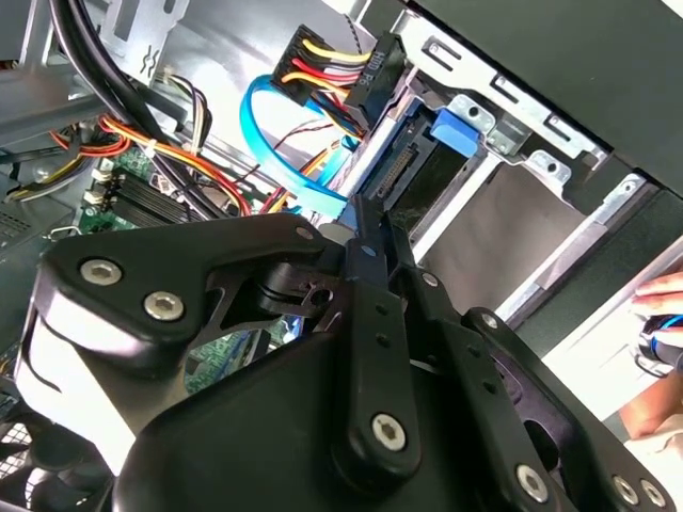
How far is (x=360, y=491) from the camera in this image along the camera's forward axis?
0.061 meters

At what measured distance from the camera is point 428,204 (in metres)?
0.166

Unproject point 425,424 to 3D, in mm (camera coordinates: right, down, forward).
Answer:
(16, 31, 77)

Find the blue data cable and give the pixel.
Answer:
(271, 166)

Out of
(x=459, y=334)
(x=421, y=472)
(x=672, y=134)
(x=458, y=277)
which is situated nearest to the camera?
(x=421, y=472)

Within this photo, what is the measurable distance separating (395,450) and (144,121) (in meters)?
0.212

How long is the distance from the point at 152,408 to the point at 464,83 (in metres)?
0.121

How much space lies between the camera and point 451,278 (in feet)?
0.907

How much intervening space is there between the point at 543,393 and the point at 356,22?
0.113m

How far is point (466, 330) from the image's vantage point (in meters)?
0.099

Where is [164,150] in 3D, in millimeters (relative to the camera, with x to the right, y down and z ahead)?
(-90, -52, 215)

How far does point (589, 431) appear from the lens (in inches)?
3.40

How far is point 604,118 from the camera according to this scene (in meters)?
0.128

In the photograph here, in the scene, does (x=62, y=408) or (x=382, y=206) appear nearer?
(x=62, y=408)

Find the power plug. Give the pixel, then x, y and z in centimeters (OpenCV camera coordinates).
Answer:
(370,79), at (0.9, -5.2, 12.6)

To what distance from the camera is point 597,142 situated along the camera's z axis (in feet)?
0.447

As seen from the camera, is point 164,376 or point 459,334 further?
point 459,334

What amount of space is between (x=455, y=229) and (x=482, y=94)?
0.186 meters

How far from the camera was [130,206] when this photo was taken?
318 mm
